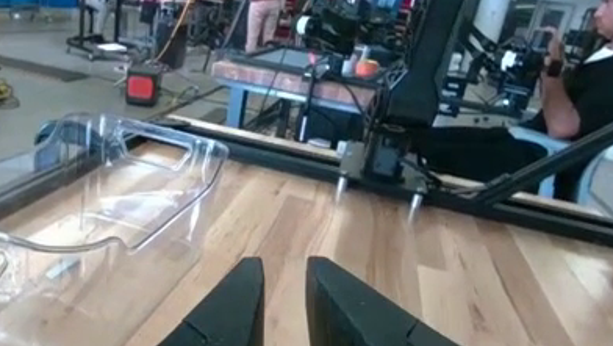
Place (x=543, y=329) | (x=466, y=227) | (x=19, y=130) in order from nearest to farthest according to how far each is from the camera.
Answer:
(x=543, y=329), (x=466, y=227), (x=19, y=130)

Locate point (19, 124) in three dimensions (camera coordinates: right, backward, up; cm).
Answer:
(-202.1, -335.7, 34.7)

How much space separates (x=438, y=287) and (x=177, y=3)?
397.5 cm

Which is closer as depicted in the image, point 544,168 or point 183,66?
point 544,168

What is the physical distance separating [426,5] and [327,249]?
1.073 ft

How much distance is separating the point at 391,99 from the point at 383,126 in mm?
53

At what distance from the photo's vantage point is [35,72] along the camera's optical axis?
4294 mm

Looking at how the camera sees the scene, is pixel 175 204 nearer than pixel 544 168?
Yes

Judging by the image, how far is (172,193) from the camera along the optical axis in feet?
1.998

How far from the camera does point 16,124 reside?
3349 millimetres

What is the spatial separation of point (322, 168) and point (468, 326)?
369mm

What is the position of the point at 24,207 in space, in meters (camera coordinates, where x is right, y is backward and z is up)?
(-0.292, -0.491, -0.035)

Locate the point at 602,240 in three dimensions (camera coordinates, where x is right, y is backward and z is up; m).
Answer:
(0.410, -0.756, -0.095)

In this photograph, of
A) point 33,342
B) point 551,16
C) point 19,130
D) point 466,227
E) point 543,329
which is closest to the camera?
point 33,342

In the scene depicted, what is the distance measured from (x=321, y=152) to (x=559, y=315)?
17.39 inches

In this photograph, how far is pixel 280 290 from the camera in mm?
452

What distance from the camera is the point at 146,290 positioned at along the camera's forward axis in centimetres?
40.7

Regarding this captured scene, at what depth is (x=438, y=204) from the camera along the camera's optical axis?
2.515 feet

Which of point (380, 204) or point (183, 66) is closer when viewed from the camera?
point (380, 204)

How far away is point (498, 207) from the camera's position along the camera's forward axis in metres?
0.768

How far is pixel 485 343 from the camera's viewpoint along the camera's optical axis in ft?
1.461

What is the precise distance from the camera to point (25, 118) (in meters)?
3.457

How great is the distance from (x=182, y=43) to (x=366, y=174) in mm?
3595
